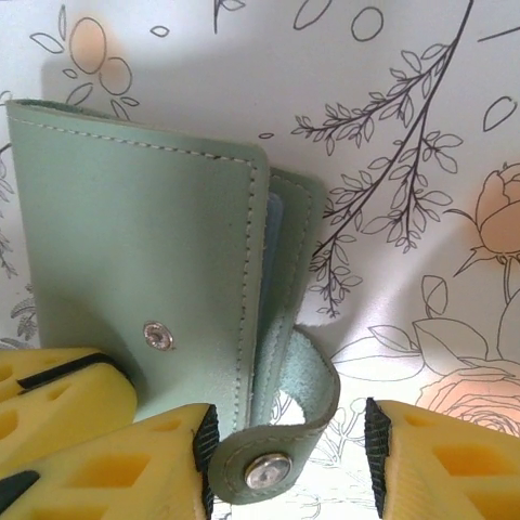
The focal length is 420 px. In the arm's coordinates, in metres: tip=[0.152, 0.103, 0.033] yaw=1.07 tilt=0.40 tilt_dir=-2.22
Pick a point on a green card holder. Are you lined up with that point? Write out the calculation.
Green card holder: at (145, 217)
Where the gripper would land: (292, 420)
Gap right in the picture ~ -0.036 m
Gap up in the picture ~ 0.043 m
Picture right, in the arm's axes = (cos(yaw), sin(yaw)) = (cos(1.07), sin(1.07)) = (0.480, 0.877)
Picture up, in the arm's axes = (-sin(yaw), cos(yaw)) = (-0.877, 0.480)
Move = gap right * picture right + gap up * picture up = -0.036 * (0.480, 0.877) + 0.043 * (-0.877, 0.480) = (-0.055, -0.011) m
Target = tip + move = (0.152, 0.103) + (-0.055, -0.011) = (0.097, 0.092) m
Distance to move = sqrt((-0.055)**2 + (-0.011)**2) = 0.056 m
Lined up (within 0.02 m)? 0.056 >= 0.02, so no
